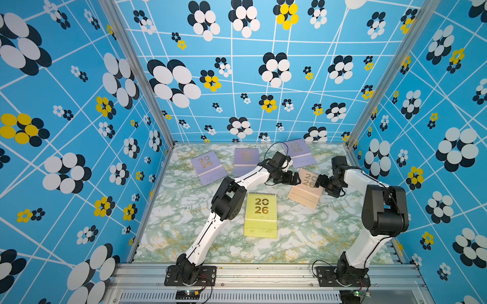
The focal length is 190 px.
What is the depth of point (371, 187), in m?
0.522
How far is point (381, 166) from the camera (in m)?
0.989
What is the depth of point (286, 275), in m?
0.766
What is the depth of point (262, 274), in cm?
76.8
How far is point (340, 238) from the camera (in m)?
0.851
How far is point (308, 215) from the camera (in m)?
0.924
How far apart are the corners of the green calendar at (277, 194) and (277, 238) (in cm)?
21.0
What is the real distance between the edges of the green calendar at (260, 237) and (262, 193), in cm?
21.2
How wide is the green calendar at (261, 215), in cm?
15.5
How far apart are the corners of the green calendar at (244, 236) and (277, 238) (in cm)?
15.3
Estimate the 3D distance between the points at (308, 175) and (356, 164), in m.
0.365
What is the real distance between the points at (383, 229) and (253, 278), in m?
0.527
